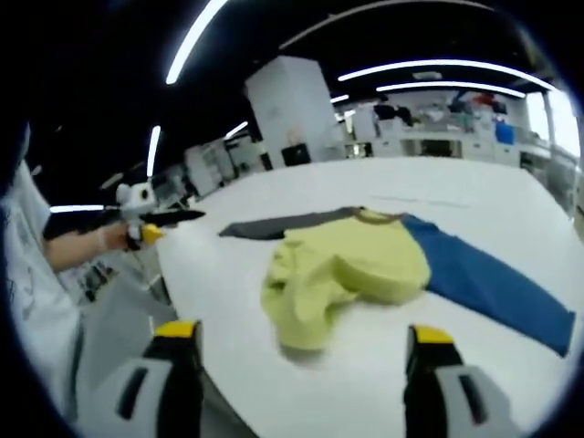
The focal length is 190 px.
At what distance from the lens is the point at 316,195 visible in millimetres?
698

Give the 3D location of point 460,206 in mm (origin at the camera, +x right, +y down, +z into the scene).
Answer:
(409, -74, 359)

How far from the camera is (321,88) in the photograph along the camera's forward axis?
2.683 meters

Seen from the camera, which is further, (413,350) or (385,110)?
(385,110)

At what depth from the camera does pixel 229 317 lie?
0.289 metres

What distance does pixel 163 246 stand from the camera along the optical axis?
2.534 feet

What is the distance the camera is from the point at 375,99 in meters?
4.454

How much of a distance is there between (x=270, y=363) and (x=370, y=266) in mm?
208

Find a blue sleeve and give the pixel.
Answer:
[493, 283]

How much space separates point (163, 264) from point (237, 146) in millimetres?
5826

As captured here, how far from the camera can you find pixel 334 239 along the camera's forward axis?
39.8 cm

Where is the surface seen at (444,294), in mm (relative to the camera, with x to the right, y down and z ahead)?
(199, 81, 199)

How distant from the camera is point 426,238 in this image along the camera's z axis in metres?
0.306

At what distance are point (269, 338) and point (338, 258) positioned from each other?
146mm

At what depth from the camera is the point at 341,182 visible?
76.5cm

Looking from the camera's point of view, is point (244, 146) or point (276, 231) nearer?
point (276, 231)

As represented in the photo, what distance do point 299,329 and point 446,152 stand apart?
11.380 ft

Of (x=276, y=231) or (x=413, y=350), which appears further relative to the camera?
(x=276, y=231)
